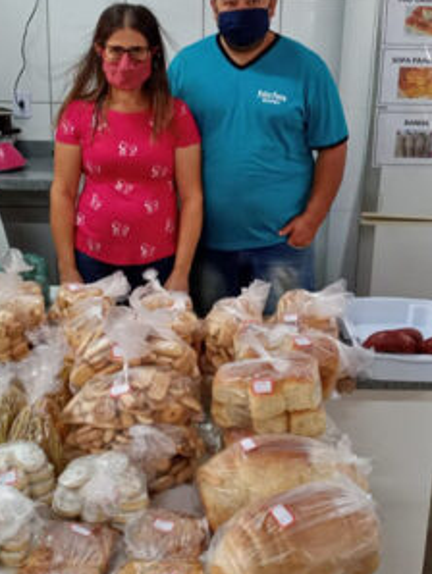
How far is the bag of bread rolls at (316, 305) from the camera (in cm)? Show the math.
Endpoints: (276, 306), (346, 306)
True span ~ 13.9 cm
Span in the image = 346 - 276 = 70 px
Focal length ~ 800 px
Distance from the camera = focal length * true span / span in the image = 800 * 13.9 / 70 = 158.9 cm
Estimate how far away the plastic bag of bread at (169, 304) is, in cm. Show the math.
Endpoints: (130, 293), (201, 339)
True span ~ 16.2 cm
Span in the image = sqrt((201 - 130)**2 + (339 - 293)**2) = 85 px
Distance from the camera = focal length * true span / span in the image = 800 * 16.2 / 85 = 152.5 cm
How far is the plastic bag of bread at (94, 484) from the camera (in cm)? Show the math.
Endpoints: (51, 496), (149, 496)
True span ~ 14.8 cm
Span in the image = 149 - 51 = 98 px
Distance from the camera = focal length * true span / span in the image = 800 * 14.8 / 98 = 120.8 cm
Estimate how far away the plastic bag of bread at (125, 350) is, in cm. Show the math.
Endpoints: (69, 370), (198, 356)
True span ~ 22.5 cm
Span in the image = sqrt((198 - 69)**2 + (370 - 356)**2) = 130 px
Distance from the camera = focal length * true span / span in the image = 800 * 22.5 / 130 = 138.5 cm
